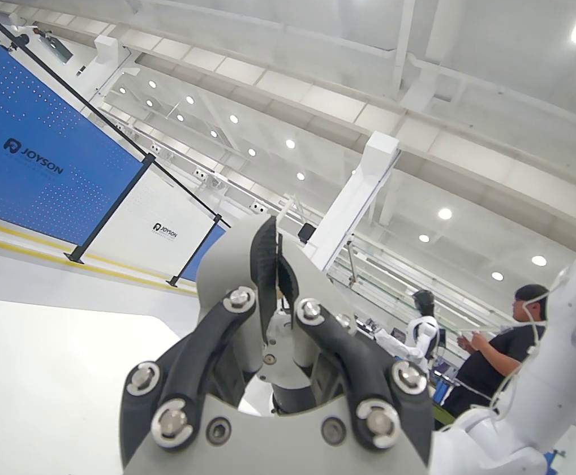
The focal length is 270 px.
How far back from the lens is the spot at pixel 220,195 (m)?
About 6.52 metres
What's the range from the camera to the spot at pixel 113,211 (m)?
About 2.42 metres
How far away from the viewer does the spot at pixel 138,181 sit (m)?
About 2.49 metres
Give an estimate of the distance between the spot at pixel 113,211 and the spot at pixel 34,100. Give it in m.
About 1.05 metres
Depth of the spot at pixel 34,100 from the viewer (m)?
About 1.56 metres
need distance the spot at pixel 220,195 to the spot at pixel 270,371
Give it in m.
About 6.58 metres
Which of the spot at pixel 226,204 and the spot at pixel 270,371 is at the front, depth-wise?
The spot at pixel 270,371
